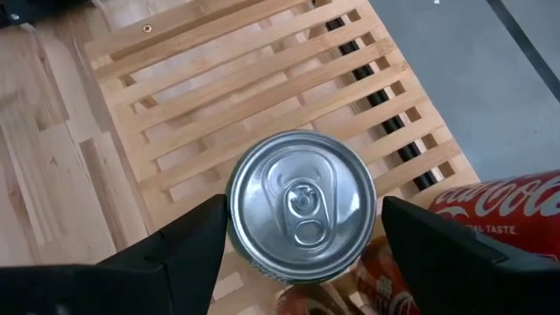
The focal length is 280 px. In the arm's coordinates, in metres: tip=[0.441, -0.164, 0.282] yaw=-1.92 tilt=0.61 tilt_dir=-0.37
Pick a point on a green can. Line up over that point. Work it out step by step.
Green can: pixel (302, 206)
Spot straight below the gripper: (313, 205)
Offset right in the picture ~ -0.004 m
Offset up in the picture ~ 0.000 m
Picture right, in the arm's axes = (cos(yaw), sin(yaw)) = (cos(-1.92), sin(-1.92)) = (-0.342, -0.940)
Picture up, in the arm's axes = (-sin(yaw), cos(yaw)) = (0.940, -0.342)
Move = offset right * picture right + offset up * picture up = -0.004 * (-0.342, -0.940) + 0.000 * (0.940, -0.342) = (0.001, 0.004) m
Target = tip + move = (0.441, -0.164) + (0.001, 0.004) = (0.442, -0.160) m
Length of the move = sqrt(0.001**2 + 0.004**2) = 0.004 m
Lined up before moving (within 0.02 m)? 0.004 < 0.02, so yes
